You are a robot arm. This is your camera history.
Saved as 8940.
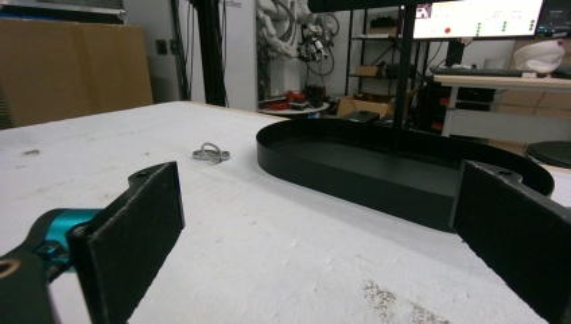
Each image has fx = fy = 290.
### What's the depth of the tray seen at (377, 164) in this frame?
34.0 centimeters from the camera.

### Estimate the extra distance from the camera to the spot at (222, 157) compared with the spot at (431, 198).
It's 14.0 centimeters farther away.

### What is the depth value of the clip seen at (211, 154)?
That's 36.3 centimeters.

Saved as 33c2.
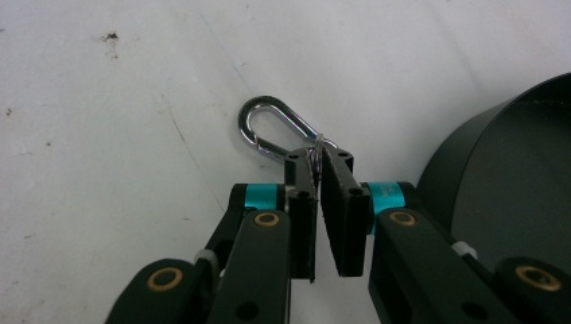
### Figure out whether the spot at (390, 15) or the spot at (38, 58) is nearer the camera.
Looks like the spot at (38, 58).

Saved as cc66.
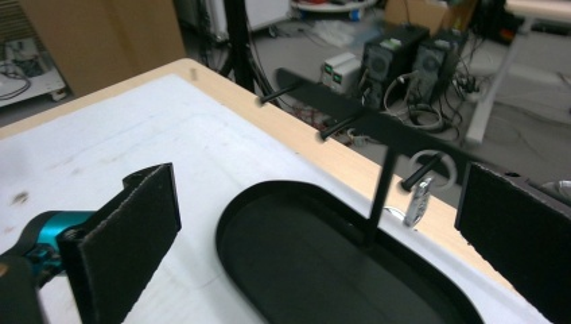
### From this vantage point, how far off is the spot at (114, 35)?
Maybe 170.6 centimeters.

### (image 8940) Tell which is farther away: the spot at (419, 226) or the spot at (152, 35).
The more distant is the spot at (152, 35).

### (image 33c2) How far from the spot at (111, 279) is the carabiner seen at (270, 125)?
I'd say 8.6 centimeters.

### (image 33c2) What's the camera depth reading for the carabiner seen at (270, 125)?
12.6 centimeters from the camera.

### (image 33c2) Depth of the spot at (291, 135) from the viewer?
Approximately 12.6 centimeters.

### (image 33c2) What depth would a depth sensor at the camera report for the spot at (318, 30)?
Maybe 13.8 centimeters.

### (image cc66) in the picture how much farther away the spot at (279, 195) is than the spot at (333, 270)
It's 7.0 centimeters deeper.

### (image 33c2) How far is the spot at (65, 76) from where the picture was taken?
Approximately 12.1 centimeters.

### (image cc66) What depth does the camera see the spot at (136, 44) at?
Its depth is about 180.7 centimeters.

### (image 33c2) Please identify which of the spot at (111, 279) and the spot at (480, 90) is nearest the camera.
The spot at (111, 279) is nearer.

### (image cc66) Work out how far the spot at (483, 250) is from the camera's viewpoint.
The spot at (483, 250) sits about 8.2 centimeters away.

